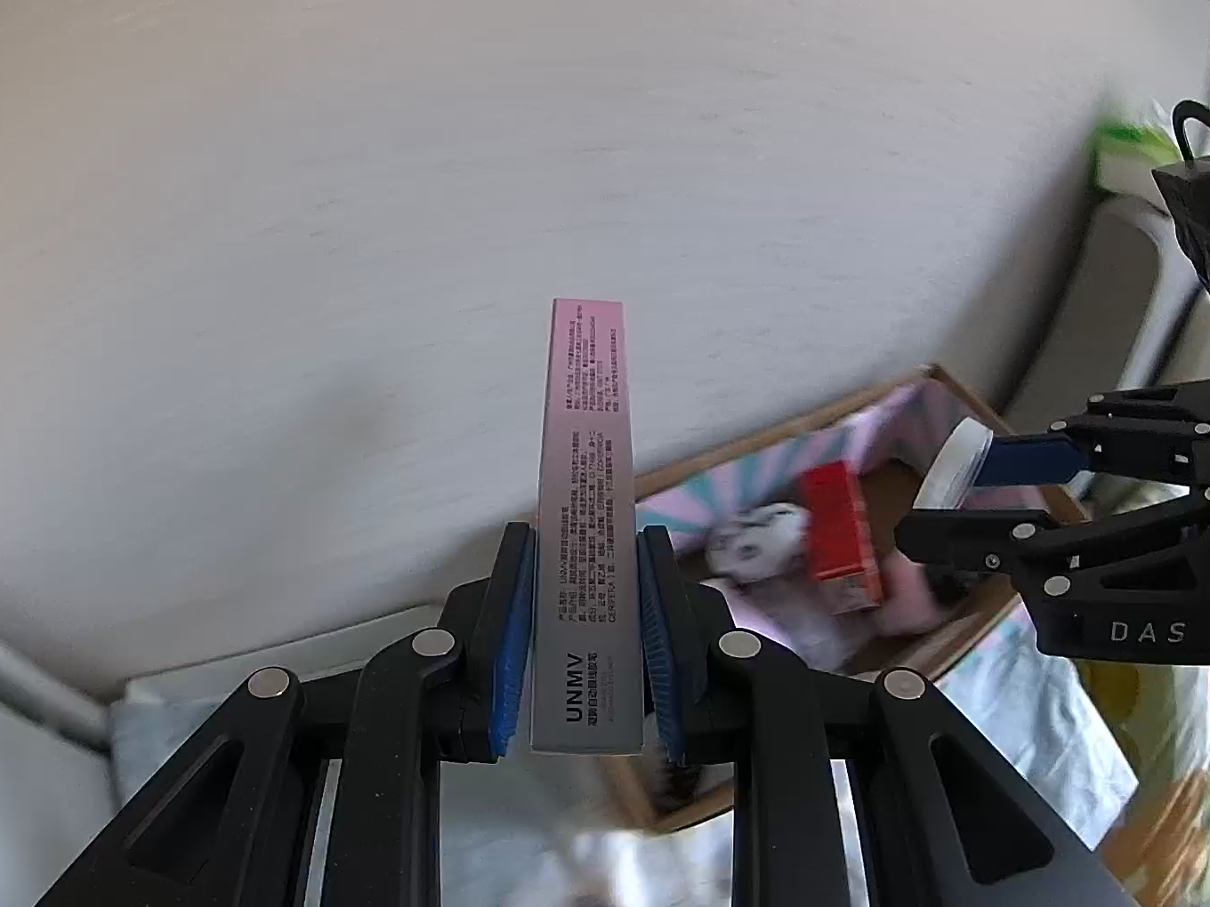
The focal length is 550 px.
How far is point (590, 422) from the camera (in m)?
0.14
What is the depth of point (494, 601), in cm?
9.0
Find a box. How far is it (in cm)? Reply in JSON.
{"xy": [588, 706], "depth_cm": 9.6}
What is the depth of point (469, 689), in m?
0.07
